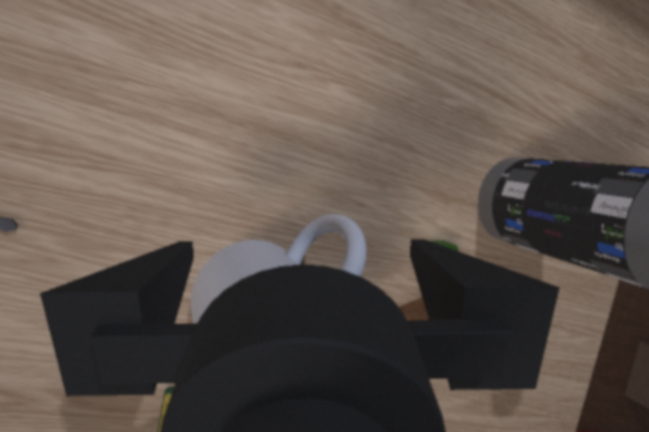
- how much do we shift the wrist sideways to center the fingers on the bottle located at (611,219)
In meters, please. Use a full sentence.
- The left/right gap between the gripper fingers and the bottle located at (611,219) measures 0.171 m to the right.
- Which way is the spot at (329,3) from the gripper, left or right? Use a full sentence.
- Relative to my fingers, the spot at (329,3) is on my right.
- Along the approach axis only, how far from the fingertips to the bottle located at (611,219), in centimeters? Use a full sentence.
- To be level with the bottle located at (611,219), the gripper must still advance 4.4 cm.
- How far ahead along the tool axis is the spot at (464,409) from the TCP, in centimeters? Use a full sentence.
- The approach depth from the fingertips to the spot at (464,409) is about 9.3 cm.
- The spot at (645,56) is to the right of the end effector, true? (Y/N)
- Y.
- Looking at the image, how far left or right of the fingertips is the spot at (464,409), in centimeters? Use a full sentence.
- The arm's lateral step to align the jaws with the spot at (464,409) is 13.3 cm to the right.
